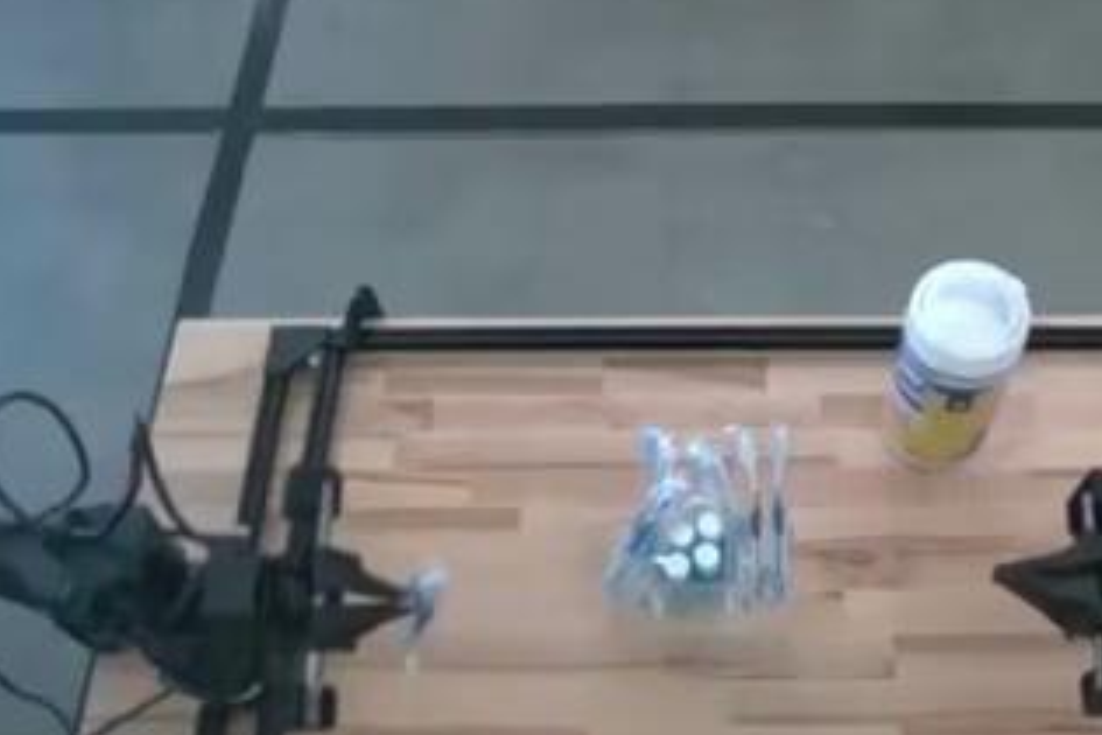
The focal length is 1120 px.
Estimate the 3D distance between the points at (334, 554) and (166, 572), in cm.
10.4
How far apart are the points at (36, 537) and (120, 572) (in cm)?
17.3
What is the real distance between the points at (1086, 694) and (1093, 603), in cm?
7.3
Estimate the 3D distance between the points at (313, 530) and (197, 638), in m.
0.112
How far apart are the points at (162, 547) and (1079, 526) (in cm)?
68.5
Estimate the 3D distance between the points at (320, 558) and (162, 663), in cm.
21.8
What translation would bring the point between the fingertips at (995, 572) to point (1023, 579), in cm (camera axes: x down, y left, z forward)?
0.5, -1.9, -0.9
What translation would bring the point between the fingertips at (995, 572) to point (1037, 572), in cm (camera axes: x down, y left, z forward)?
0.0, -3.2, -0.1
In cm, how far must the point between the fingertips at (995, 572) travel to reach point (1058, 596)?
4.9
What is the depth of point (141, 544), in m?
0.701
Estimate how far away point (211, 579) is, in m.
0.769
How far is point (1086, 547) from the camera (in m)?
0.847
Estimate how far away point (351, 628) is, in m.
0.761
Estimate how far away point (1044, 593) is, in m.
0.843
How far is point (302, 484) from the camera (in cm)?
76.6
